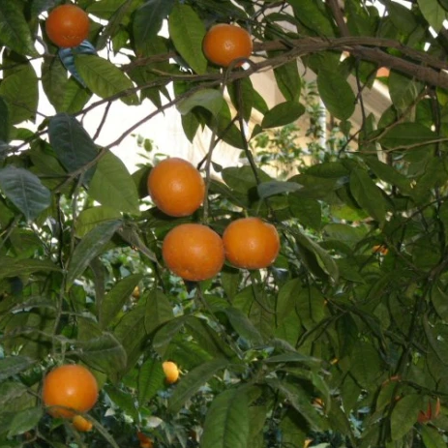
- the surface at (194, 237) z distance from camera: 1.54 meters
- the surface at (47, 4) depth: 1.75 meters
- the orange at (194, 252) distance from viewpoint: 1.53 meters
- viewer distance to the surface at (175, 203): 1.57 meters
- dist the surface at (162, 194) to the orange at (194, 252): 0.08 meters
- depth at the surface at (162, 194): 1.56 meters
